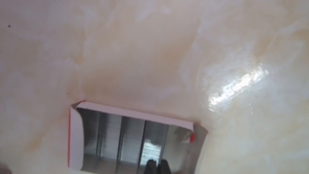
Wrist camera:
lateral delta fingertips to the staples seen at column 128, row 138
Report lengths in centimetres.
1.5 cm to the left.
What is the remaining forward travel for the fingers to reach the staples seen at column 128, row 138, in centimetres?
About 1.7 cm.
